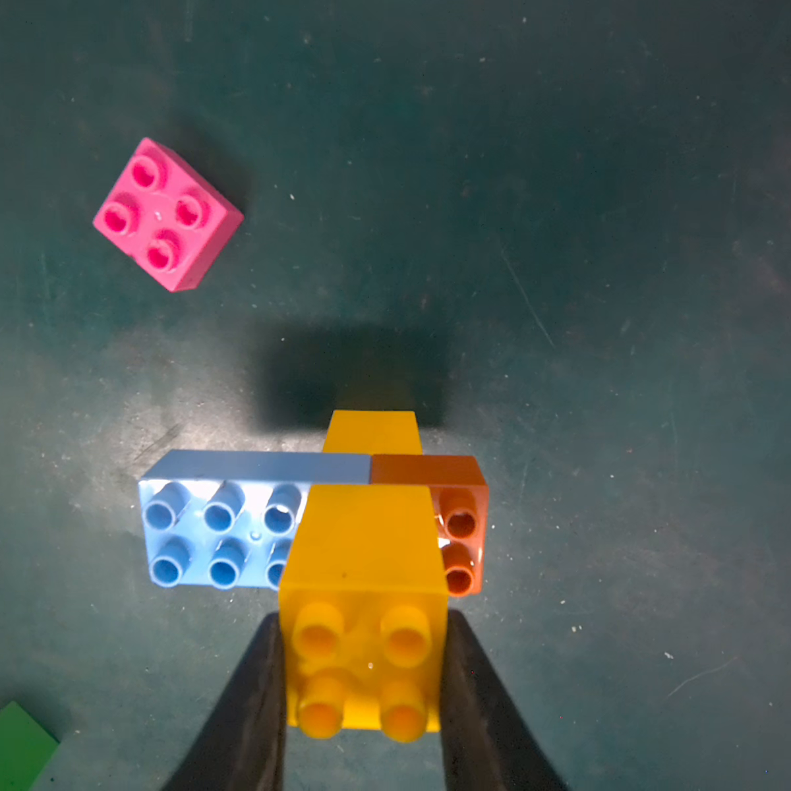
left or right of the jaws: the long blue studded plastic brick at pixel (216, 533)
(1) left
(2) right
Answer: (1) left
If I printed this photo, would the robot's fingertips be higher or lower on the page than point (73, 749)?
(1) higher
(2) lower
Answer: (1) higher
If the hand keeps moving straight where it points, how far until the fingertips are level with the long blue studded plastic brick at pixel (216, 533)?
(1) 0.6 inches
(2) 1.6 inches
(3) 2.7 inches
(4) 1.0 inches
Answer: (4) 1.0 inches
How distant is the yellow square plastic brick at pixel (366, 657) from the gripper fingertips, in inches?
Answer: 0.7 inches
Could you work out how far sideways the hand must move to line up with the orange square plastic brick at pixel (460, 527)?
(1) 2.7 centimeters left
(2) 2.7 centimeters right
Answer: (2) 2.7 centimeters right
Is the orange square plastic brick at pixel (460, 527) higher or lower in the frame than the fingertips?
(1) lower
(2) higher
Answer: (2) higher
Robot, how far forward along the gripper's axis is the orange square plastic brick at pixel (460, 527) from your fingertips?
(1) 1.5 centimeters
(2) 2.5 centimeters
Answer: (2) 2.5 centimeters
